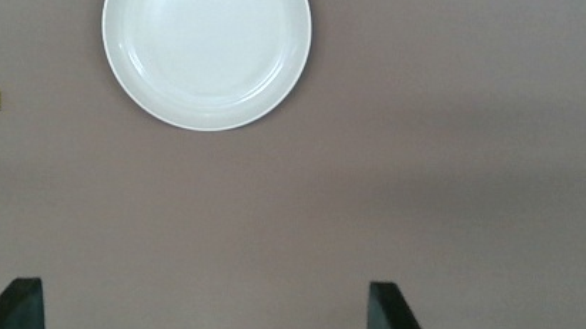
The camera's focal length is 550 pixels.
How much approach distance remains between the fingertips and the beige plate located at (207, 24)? In the gripper's forward direction, the gap from the tips to the beige plate located at (207, 24) measures 39.2 cm.
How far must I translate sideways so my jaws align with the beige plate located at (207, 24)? To line the gripper up with the beige plate located at (207, 24), it needs to move 2.5 cm left.
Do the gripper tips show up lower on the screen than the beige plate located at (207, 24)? Yes.
